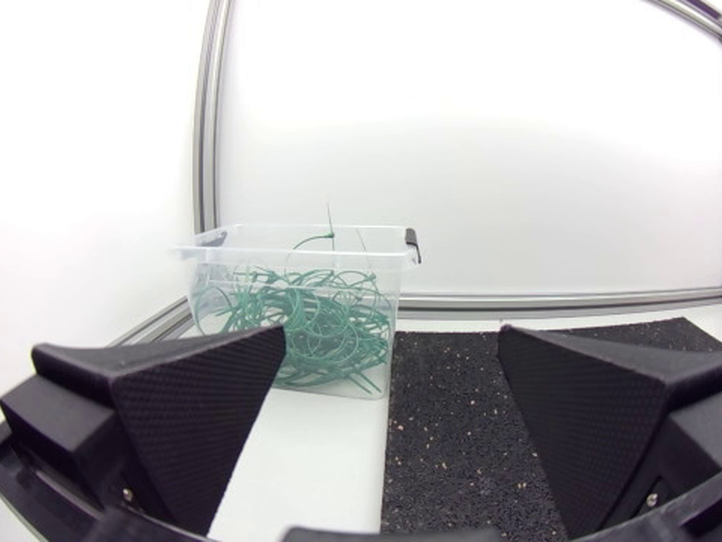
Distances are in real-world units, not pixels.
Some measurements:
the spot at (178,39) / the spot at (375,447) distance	68 centimetres
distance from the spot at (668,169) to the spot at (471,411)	70 centimetres
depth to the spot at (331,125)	58 centimetres
